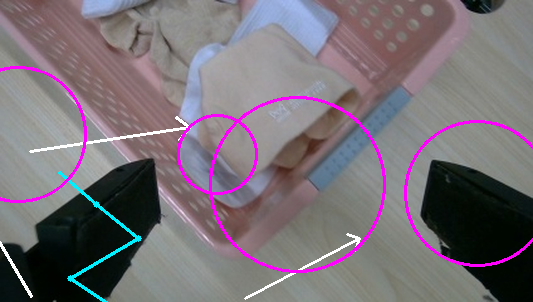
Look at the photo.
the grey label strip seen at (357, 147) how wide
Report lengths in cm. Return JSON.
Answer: {"value_cm": 1.2}
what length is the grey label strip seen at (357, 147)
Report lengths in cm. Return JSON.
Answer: {"value_cm": 7.7}
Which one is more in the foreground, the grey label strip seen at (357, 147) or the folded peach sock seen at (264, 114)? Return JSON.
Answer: {"value": "grey label strip"}
